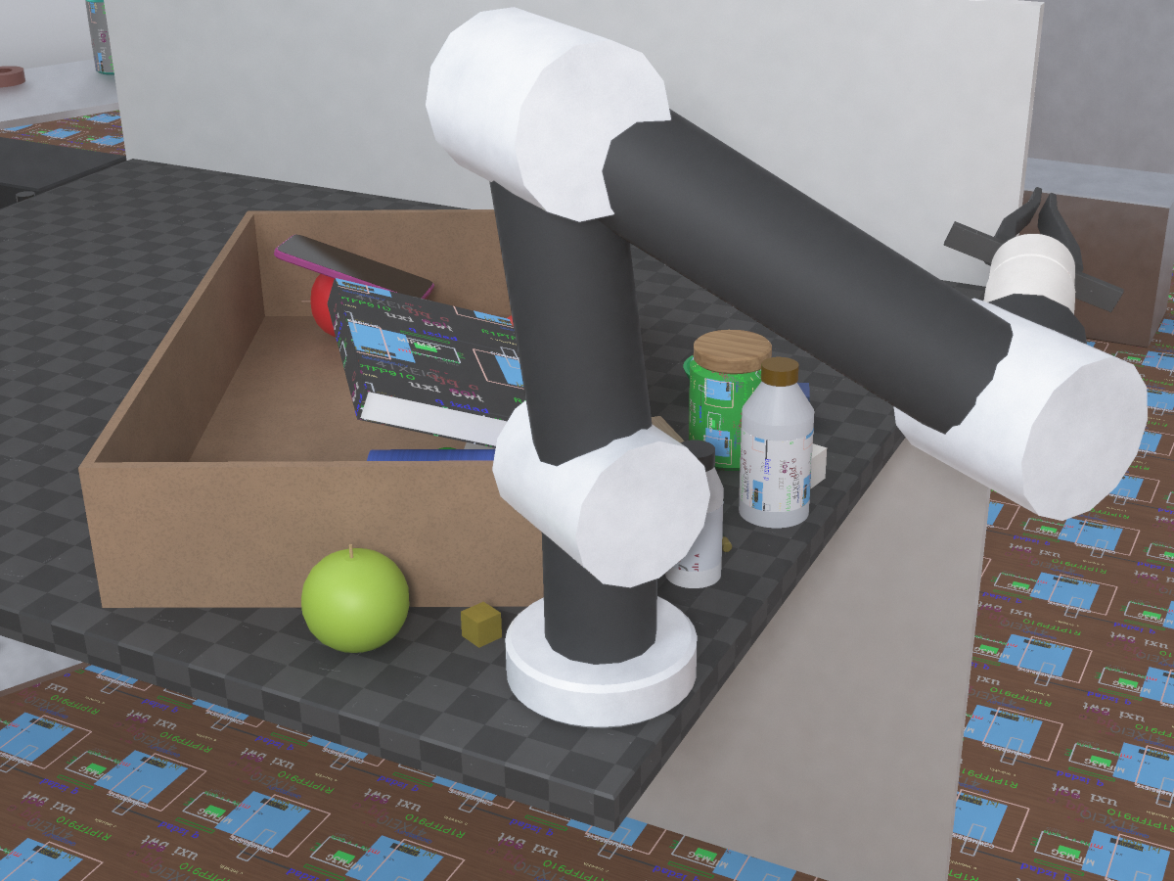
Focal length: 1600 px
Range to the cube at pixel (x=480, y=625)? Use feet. 3.8ft
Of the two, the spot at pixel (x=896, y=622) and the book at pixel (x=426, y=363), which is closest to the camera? The book at pixel (x=426, y=363)
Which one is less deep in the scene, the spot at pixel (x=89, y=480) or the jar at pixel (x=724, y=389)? The spot at pixel (x=89, y=480)
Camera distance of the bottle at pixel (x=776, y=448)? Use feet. 4.2ft
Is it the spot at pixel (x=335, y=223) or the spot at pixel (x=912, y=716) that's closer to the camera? The spot at pixel (x=335, y=223)
